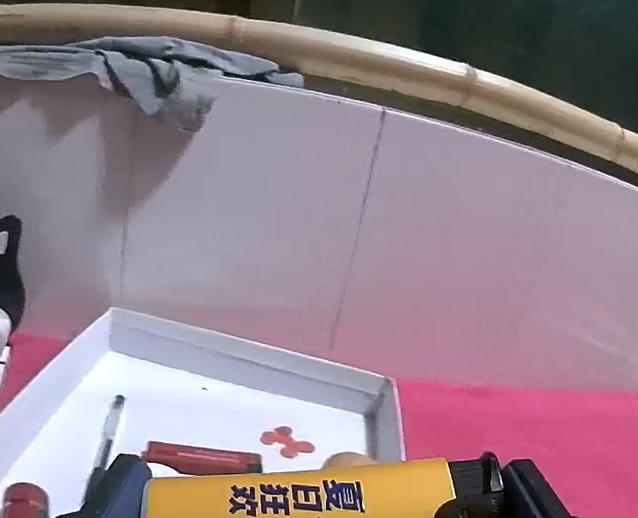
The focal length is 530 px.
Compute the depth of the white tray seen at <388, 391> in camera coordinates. About 0.422 meters from the camera.
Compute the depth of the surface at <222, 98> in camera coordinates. About 0.401 meters from the camera.
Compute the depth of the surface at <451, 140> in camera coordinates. About 0.447 meters from the camera.
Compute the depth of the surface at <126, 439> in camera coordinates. About 0.339 meters from the camera.
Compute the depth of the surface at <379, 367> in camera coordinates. About 0.505 meters from the camera.
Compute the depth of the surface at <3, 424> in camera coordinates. About 0.274 meters from the camera.
